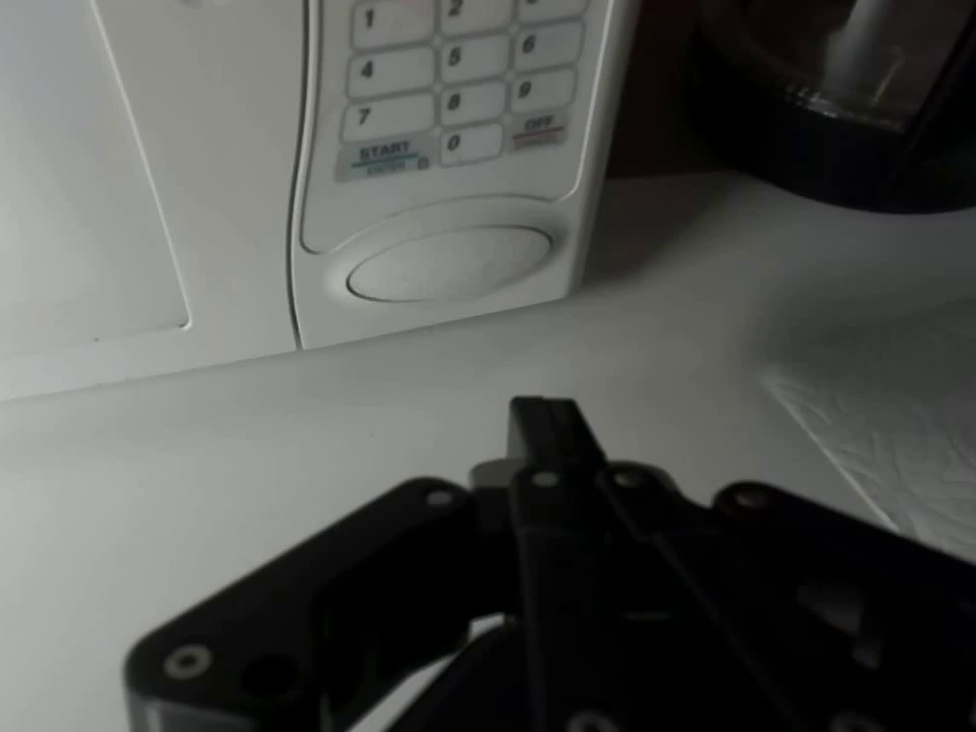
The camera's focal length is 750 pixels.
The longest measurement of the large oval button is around 6.3 cm.
